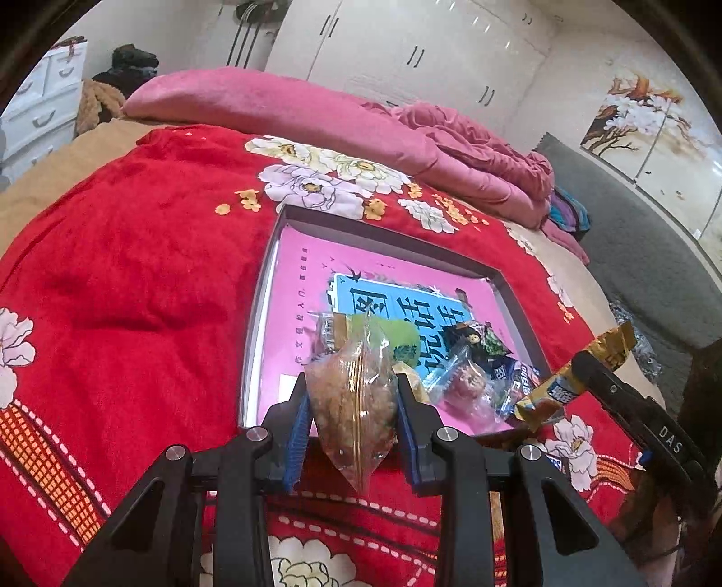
How do the spot at [248, 305] and the spot at [425, 223] compare, which is closer to the camera? the spot at [248, 305]
Does the spot at [355, 83] appear closer to the camera than the spot at [298, 308] in this picture? no
Depth-wise, how much farther is the spot at [518, 396] than the spot at [147, 465]? 0.118m
From this vantage point, how far off is the spot at [415, 228]? 0.372m
